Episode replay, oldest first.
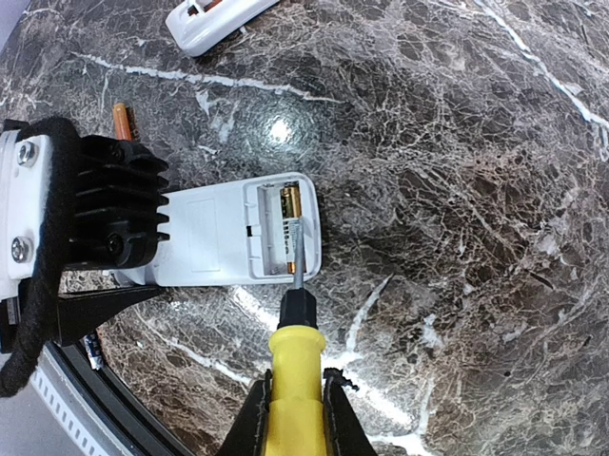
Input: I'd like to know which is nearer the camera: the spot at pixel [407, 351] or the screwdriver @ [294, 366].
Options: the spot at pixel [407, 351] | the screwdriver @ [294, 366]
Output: the screwdriver @ [294, 366]
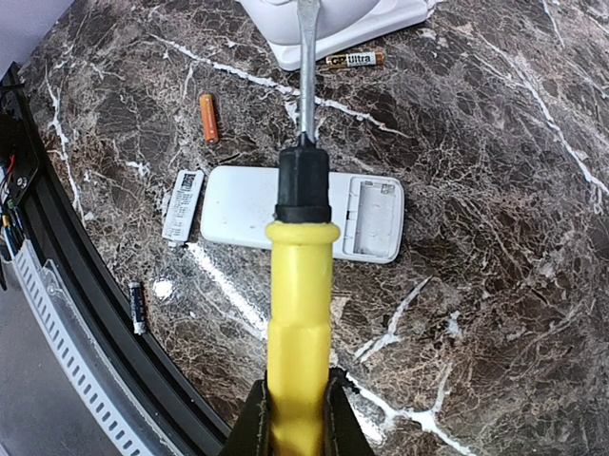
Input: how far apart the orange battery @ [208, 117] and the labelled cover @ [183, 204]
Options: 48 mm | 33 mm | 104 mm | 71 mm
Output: 71 mm
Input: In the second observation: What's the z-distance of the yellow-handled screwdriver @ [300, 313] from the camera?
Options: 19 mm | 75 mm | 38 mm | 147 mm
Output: 75 mm
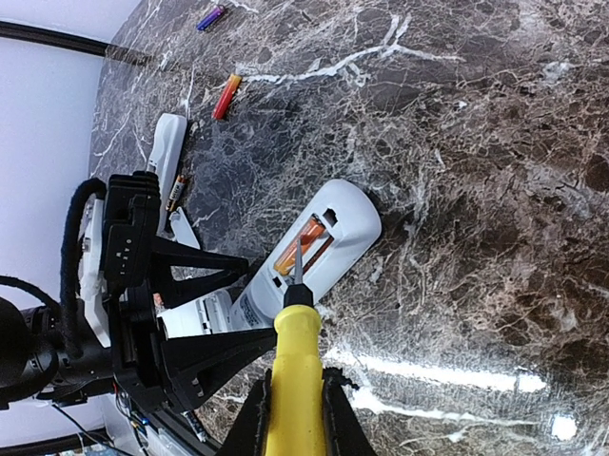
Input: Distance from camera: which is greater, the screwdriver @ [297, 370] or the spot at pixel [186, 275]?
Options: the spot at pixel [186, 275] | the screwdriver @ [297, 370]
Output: the spot at pixel [186, 275]
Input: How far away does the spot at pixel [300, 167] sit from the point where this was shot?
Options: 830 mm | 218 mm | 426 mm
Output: 218 mm
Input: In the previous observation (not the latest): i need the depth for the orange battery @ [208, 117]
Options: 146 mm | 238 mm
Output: 238 mm
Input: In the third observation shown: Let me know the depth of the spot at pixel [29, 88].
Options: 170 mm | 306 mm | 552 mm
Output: 552 mm
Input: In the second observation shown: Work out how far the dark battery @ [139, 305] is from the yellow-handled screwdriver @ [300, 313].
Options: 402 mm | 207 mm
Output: 207 mm
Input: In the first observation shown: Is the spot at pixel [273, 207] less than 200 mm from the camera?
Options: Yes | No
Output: Yes
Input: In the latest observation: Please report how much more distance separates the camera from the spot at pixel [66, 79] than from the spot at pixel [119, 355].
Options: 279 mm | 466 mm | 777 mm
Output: 466 mm
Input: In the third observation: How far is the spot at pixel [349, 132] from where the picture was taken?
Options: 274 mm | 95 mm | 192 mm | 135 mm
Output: 192 mm
